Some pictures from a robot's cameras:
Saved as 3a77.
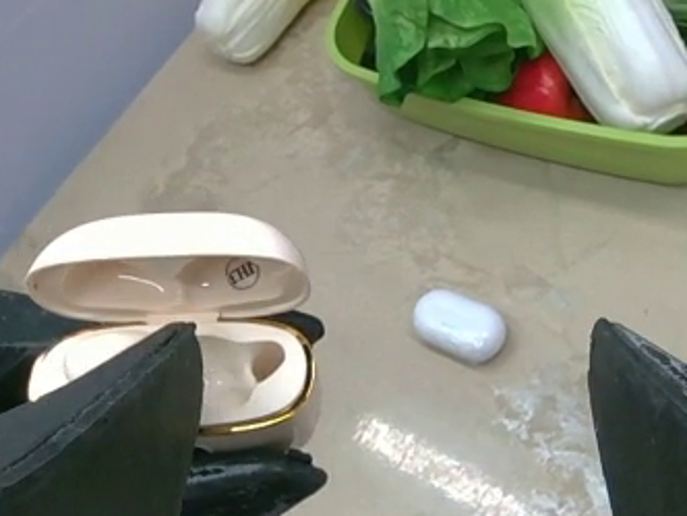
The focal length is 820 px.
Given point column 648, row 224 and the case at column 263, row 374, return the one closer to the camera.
the case at column 263, row 374
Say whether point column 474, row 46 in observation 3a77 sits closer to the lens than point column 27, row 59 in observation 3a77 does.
yep
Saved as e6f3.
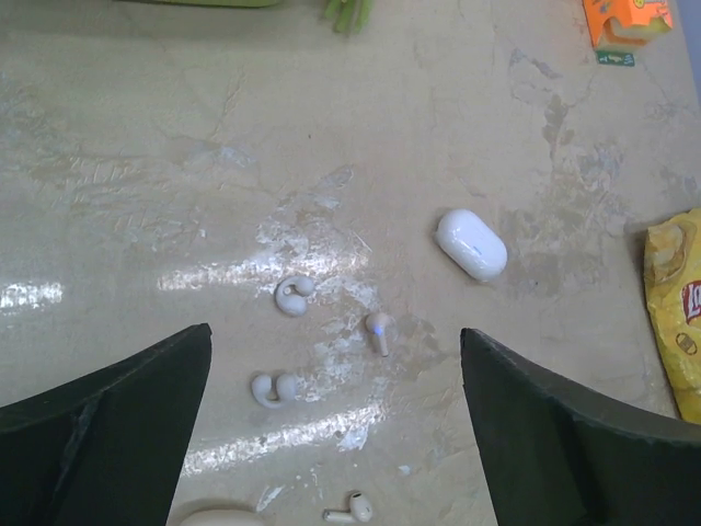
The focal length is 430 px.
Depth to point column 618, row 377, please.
around 42.2 centimetres
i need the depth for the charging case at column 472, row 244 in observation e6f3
around 33.5 centimetres
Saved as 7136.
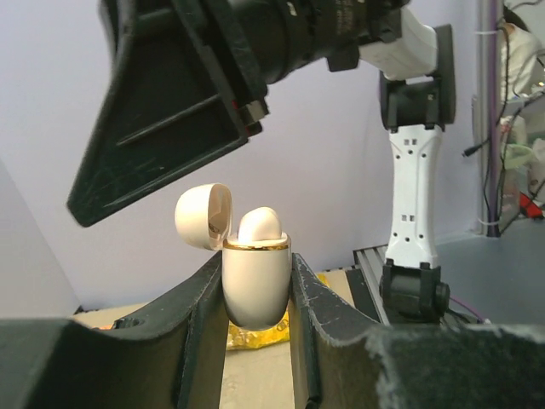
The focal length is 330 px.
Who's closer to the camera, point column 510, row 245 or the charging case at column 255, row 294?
the charging case at column 255, row 294
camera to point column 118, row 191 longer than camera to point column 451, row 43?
nope
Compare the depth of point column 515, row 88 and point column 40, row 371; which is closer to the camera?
point column 40, row 371
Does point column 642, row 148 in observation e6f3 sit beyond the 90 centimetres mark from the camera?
nope
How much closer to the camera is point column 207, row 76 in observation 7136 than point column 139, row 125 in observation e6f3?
12.0 centimetres
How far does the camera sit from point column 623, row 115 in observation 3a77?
around 50.1 centimetres
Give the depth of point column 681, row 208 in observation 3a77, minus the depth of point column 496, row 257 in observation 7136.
-11.1 centimetres
